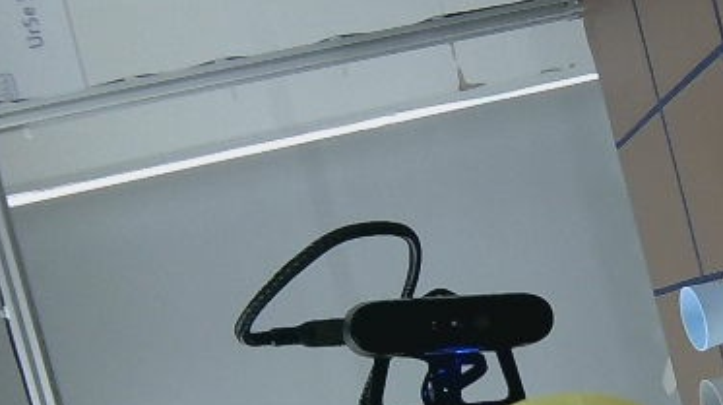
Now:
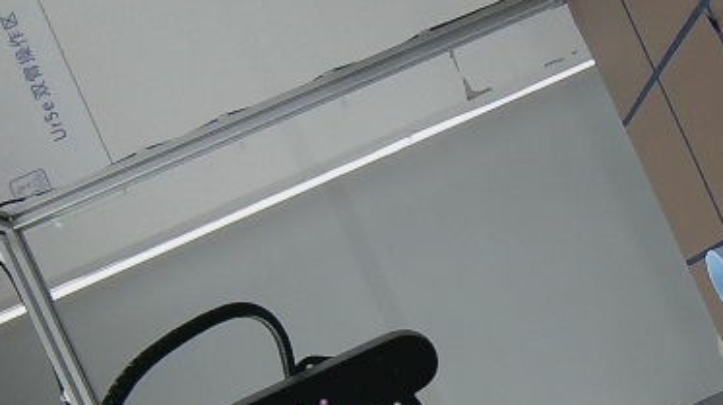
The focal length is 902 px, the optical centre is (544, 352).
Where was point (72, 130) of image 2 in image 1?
[50, 41]
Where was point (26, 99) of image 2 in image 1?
[7, 0]
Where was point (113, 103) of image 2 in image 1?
[99, 23]
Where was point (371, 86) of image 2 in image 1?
[375, 60]
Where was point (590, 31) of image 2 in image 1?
[600, 50]
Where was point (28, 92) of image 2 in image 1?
out of view
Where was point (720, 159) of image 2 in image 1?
[709, 200]
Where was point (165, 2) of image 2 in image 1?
out of view
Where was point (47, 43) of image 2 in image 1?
out of view
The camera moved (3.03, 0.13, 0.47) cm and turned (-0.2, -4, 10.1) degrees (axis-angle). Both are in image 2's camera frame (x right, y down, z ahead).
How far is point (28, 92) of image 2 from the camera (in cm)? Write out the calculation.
Match in image 1: out of view, so can't triangulate
Depth ≈ 269.7 cm
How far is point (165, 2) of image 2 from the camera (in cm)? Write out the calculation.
Match in image 1: out of view, so can't triangulate
Depth ≈ 270.1 cm
